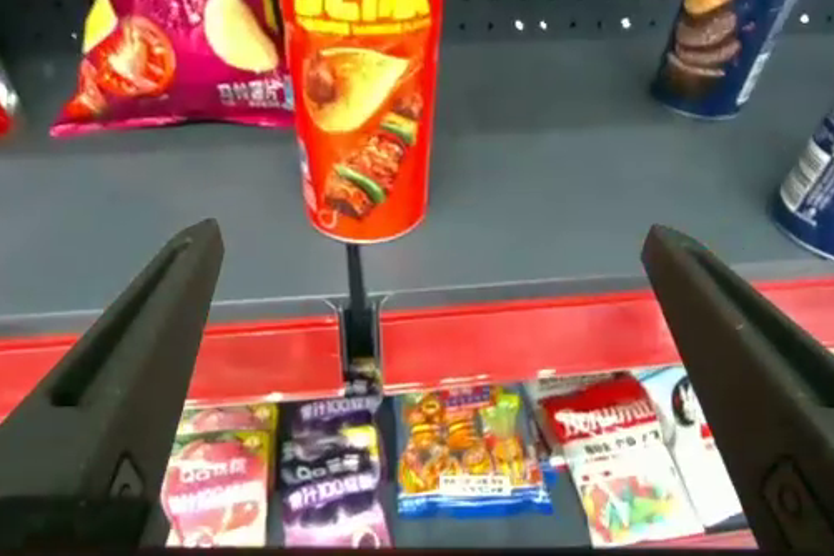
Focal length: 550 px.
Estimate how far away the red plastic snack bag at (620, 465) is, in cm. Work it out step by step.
Real span ≈ 11.2 cm
Endpoints: (575, 483), (666, 449)
Span in pixels = sqrt((666 - 575)^2 + (483 - 449)^2) = 97 px
Distance from the camera = focal length * real span / span in pixels = 550 * 11.2 / 97 = 63.5 cm
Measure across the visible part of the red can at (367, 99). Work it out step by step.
Real span ≈ 6.1 cm
Endpoints: (295, 99), (433, 99)
Span in pixels = 433 - 295 = 138 px
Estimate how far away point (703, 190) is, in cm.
32.1
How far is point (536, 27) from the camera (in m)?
0.47
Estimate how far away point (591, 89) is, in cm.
41.5
